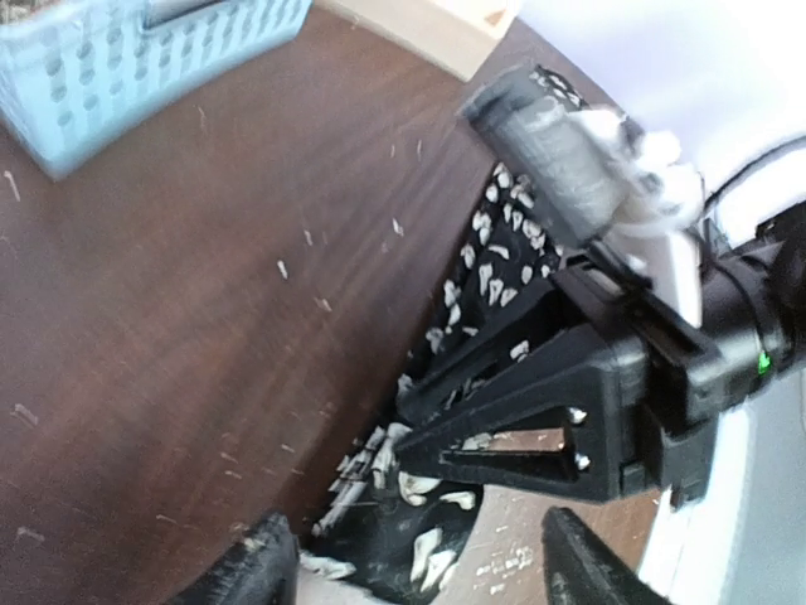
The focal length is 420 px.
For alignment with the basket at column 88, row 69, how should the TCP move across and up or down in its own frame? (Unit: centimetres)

Shift 14.0cm left and 12.9cm up.

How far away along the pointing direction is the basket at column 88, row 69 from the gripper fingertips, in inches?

Close to 3.5in.

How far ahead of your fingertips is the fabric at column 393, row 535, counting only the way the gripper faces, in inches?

Looks like 1.0in.

